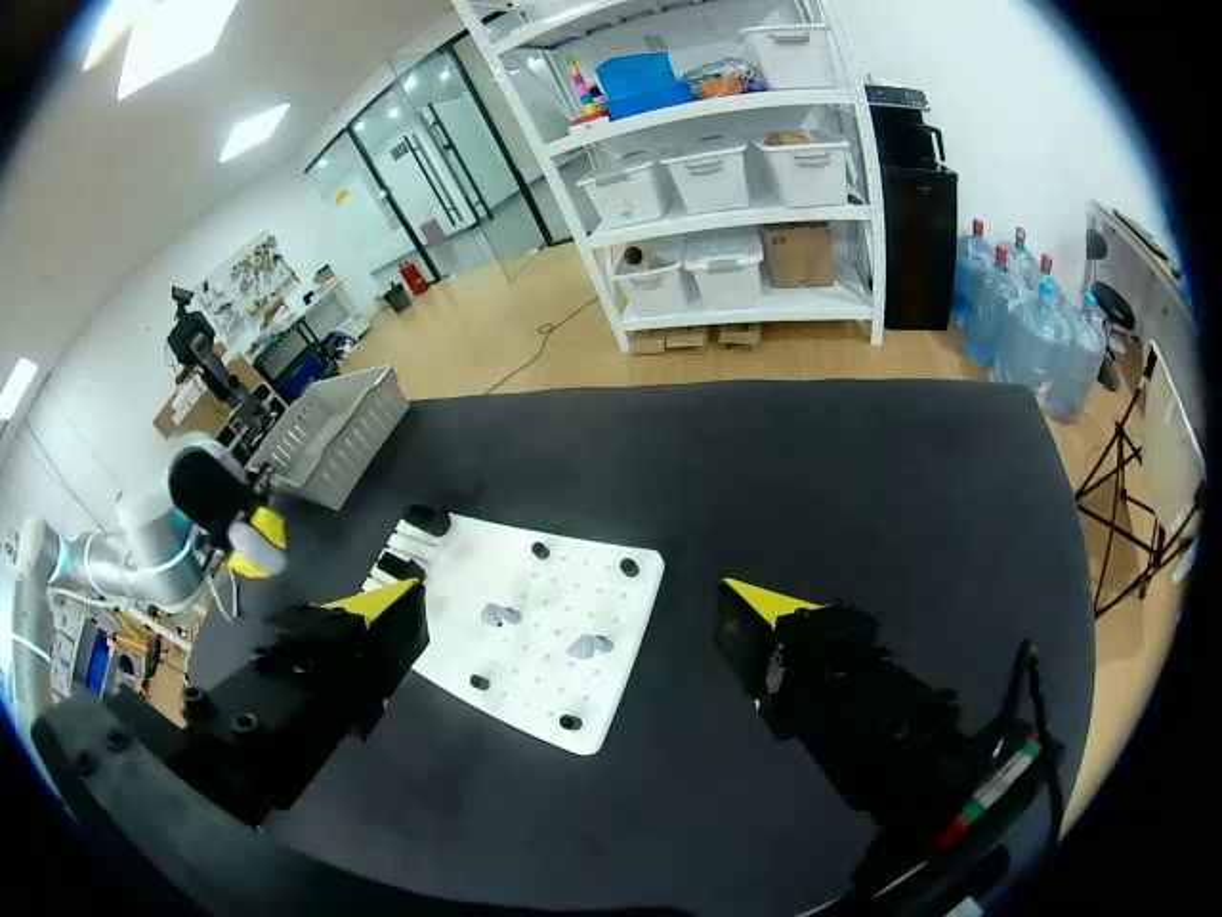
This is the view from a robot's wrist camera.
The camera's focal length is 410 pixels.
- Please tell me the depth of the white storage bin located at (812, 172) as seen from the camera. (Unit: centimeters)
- 90 cm
